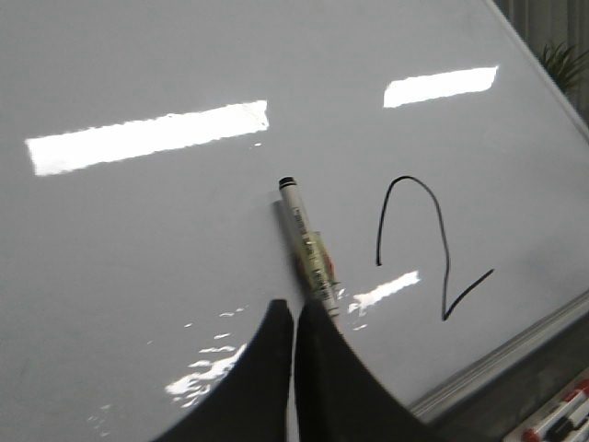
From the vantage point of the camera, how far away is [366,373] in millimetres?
82

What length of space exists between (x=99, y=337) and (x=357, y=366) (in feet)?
0.82

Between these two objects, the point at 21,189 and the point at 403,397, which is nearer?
the point at 21,189

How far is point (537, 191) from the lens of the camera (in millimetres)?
542

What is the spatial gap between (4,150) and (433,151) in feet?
1.30

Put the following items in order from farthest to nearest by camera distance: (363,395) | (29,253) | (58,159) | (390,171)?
(390,171) > (58,159) > (29,253) > (363,395)

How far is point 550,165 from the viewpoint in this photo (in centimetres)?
57.8

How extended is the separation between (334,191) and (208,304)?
0.16m

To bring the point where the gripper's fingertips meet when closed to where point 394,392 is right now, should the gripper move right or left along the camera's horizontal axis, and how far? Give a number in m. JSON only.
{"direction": "right", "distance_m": 0.076}

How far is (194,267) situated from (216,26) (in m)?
0.25

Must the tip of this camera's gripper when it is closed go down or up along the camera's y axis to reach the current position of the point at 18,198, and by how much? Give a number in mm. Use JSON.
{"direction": "up", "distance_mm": 36}

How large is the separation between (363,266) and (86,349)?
21.9cm

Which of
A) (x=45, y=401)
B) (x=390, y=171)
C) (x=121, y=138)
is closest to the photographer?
(x=45, y=401)

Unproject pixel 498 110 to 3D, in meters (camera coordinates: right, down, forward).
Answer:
(0.260, -0.117, 0.585)

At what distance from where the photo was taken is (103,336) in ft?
0.94

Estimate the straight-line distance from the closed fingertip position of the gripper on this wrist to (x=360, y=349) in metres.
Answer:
0.26

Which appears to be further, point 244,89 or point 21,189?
point 244,89

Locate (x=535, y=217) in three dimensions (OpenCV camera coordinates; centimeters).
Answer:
(27.1, 1.7, 51.6)

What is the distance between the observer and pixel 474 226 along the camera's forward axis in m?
0.47

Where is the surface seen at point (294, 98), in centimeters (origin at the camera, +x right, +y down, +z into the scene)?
(-0.1, -10.2, 44.7)

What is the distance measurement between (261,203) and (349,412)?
1.028 ft

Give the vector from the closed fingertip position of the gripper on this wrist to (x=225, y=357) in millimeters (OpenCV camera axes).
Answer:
(-47, 72, 194)

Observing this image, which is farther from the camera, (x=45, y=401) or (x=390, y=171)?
(x=390, y=171)

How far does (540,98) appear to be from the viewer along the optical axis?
64.2 centimetres

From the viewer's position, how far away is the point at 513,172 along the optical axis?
21.19 inches

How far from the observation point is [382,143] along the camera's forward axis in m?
0.47

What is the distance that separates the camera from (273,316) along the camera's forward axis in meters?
0.10
